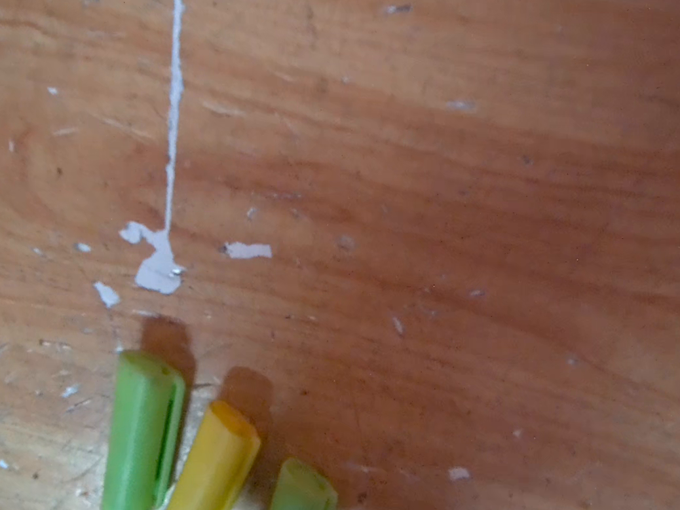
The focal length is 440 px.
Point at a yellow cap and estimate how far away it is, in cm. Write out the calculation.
Position in the image: (217, 465)
Opposite edges: (175, 487), (230, 509)
Size in pixels = √((230 - 175)² + (509 - 487)²) = 59 px
Physical size ≈ 1.3 cm
Depth = focal length × physical size / size in pixels = 440 × 1.3 / 59 = 9.7 cm
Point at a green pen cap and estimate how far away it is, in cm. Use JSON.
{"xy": [304, 498], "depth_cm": 9.6}
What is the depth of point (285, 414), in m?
0.104
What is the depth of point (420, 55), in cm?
8.9
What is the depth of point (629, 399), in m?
0.097
